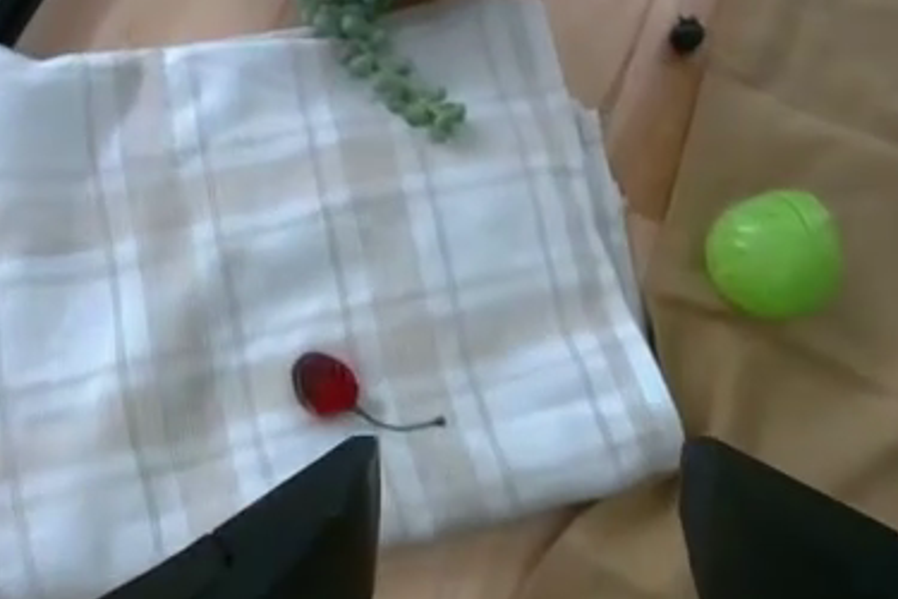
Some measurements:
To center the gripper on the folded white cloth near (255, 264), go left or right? left
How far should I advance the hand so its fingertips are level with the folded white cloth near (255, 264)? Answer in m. 0.169 m
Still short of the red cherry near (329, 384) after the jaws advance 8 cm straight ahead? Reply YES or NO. YES
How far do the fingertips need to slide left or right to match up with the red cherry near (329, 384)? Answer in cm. left 5.9 cm
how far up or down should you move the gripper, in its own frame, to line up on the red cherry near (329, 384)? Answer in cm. down 4.6 cm
